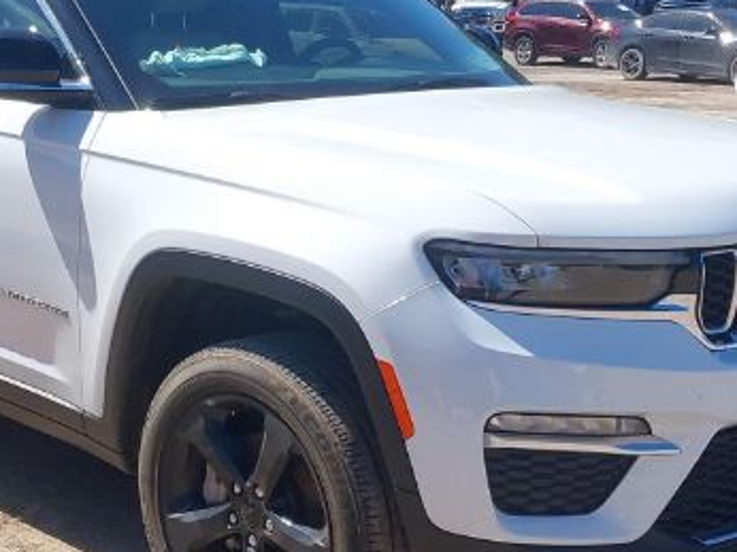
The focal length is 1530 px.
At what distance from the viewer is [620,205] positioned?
339 cm

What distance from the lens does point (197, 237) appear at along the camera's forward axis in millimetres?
3734

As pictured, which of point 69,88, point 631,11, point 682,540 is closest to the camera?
point 682,540

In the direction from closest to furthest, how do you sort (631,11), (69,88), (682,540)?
1. (682,540)
2. (69,88)
3. (631,11)

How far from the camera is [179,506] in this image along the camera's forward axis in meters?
3.96

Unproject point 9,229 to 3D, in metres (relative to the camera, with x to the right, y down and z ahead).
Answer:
(-1.02, -0.13, 4.30)

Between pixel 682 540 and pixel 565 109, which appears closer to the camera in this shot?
pixel 682 540

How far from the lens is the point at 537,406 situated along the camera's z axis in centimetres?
329

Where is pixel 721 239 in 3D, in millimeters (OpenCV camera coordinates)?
(776, -80, 3430)

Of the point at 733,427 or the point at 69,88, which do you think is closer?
the point at 733,427

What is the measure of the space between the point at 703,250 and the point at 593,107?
1285 millimetres

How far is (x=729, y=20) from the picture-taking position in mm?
28229

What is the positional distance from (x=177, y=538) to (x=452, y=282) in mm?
1125

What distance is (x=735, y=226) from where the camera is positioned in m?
3.48

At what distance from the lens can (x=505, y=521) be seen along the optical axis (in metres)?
3.37

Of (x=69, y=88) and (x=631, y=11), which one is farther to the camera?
(x=631, y=11)

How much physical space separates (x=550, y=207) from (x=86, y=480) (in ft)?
8.49

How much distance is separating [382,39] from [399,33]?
121 millimetres

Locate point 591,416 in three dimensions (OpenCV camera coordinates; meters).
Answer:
(0.48, 0.30, 3.33)

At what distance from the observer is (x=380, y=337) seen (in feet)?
11.1

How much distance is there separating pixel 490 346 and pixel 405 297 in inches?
8.5

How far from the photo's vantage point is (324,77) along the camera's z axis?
14.8ft

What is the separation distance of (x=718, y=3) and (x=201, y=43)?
139 ft
